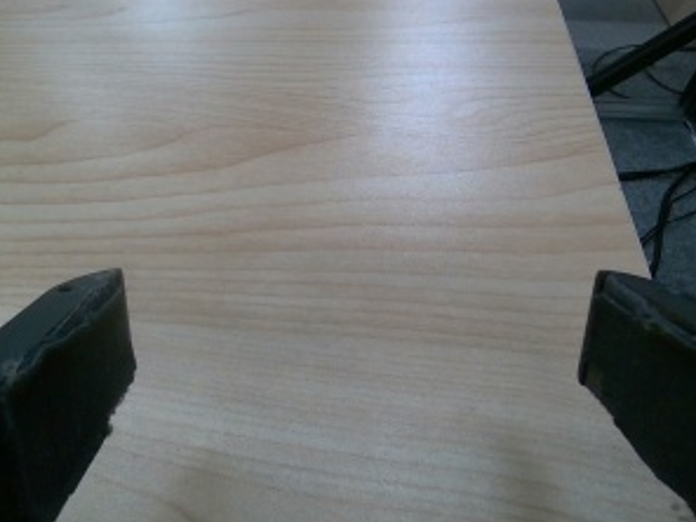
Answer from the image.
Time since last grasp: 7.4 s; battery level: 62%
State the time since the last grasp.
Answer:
7.4 s
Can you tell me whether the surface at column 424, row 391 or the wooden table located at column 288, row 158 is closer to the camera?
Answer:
the surface at column 424, row 391
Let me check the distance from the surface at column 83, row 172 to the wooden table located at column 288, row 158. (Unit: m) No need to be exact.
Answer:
about 0.07 m
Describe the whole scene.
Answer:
A light surface with a wood-grain pattern fills most of the view, with nothing resting on it between two dark gripper fingers. Past its right edge, black cables lie on a grey-blue floor.
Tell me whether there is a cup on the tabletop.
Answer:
No, there isn't.
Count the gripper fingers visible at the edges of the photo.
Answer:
There are two gripper fingers.
